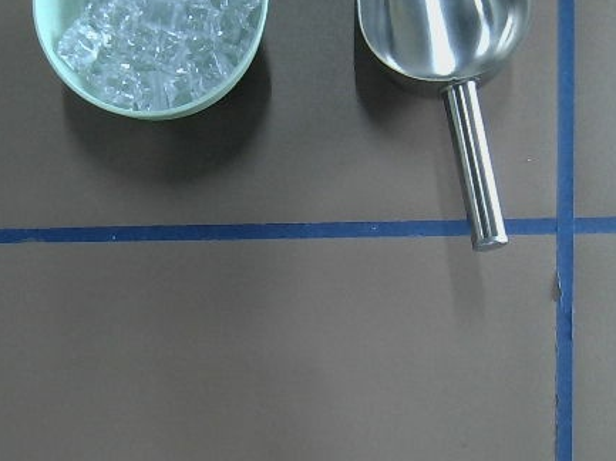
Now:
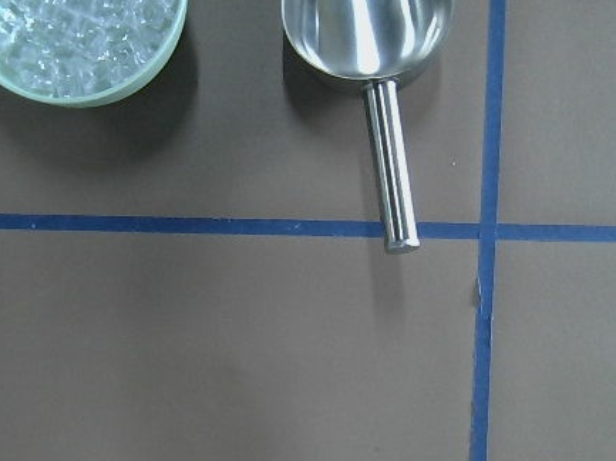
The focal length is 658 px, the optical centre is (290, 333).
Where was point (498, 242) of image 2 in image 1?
[576, 236]
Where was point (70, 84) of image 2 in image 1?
[150, 97]
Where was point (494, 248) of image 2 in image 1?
[572, 242]
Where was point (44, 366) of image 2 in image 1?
[129, 375]
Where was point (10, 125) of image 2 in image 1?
[87, 140]
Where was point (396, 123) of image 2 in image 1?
[478, 123]
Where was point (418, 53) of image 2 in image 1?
[494, 53]
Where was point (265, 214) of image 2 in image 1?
[342, 217]
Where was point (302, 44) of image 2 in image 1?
[379, 48]
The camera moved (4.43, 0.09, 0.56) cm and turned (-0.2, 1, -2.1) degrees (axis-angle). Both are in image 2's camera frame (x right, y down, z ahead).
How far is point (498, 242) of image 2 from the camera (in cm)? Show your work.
Same point in image 1: (576, 236)
Lens distortion: small
With the camera's turn undone = (576, 236) rotated by (0.2, -1, 2.1) degrees = (566, 245)
Disparity in x = 566 - 498 = 68 px
Pixels from centre = 566 - 290 = 276 px
Depth = (focal length × move right - pixels from centre × move ahead) / disparity = (658 × 4.43 - 276 × 0.56) / 68 = (2914.94 - 154.56) / 68 = 2760.38 / 68 = 40.6 cm
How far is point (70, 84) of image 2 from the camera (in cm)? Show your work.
Same point in image 1: (150, 97)
Lens distortion: small
With the camera's turn undone = (150, 97) rotated by (0.2, -1, 2.1) degrees = (147, 88)
Disparity in x = 147 - 70 = 77 px
Pixels from centre = 147 - 290 = -143 px
Depth = (focal length × move right - pixels from centre × move ahead) / disparity = (658 × 4.43 - (-143) × 0.56) / 77 = (2914.94 - (-80.08)) / 77 = 2995.02 / 77 = 38.9 cm
